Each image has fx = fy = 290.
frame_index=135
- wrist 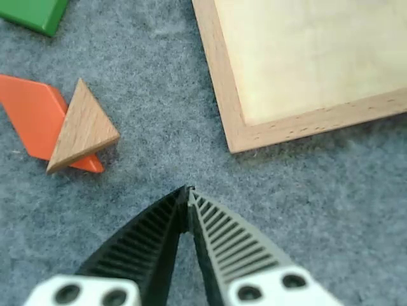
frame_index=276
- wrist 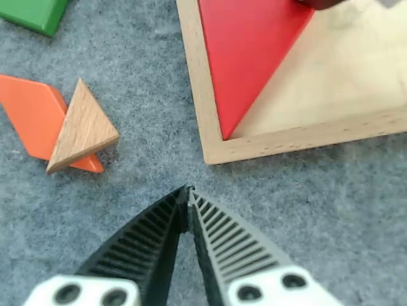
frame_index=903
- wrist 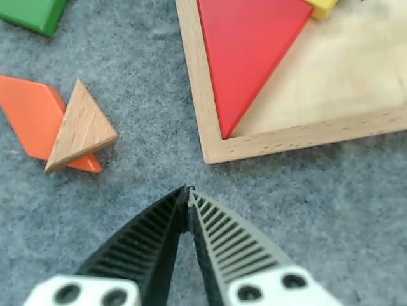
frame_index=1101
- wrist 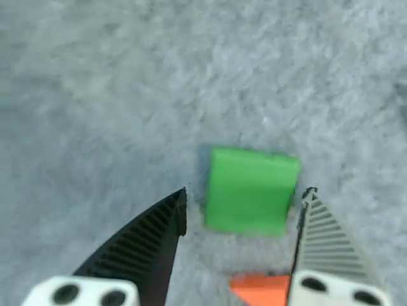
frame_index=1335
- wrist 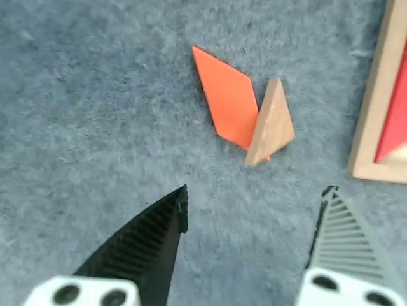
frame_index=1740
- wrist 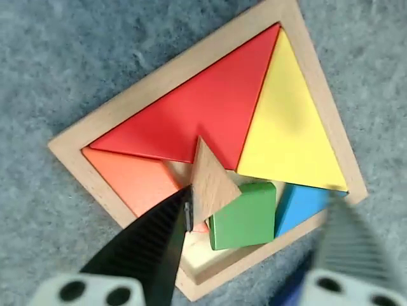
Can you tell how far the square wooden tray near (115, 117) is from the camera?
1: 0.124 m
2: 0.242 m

1

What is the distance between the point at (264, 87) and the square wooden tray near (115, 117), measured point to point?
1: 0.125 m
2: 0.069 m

2

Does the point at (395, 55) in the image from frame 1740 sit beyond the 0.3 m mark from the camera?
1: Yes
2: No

2

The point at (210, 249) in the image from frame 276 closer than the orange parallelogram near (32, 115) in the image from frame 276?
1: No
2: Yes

2

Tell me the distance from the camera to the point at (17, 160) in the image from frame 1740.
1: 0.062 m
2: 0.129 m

2

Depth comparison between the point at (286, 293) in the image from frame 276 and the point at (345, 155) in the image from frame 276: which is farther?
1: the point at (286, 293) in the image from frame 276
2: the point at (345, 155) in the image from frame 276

2

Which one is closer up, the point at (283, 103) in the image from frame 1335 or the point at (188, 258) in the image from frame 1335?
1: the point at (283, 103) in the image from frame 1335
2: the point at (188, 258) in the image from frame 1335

1

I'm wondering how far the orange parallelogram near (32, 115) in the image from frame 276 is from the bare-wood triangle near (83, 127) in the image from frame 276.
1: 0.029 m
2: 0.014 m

1

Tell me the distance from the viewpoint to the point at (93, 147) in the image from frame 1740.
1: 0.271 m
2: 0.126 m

2

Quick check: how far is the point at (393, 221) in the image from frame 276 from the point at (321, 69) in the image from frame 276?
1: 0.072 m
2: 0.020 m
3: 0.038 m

1

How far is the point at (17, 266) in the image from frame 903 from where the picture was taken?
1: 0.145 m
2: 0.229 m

1

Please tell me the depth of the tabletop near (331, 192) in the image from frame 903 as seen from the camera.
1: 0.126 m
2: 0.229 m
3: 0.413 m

1

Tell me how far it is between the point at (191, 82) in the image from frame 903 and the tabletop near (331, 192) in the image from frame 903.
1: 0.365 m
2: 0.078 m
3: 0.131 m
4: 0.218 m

2

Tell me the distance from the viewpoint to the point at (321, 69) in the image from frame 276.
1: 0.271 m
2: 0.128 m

2

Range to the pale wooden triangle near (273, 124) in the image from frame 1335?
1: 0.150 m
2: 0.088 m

1

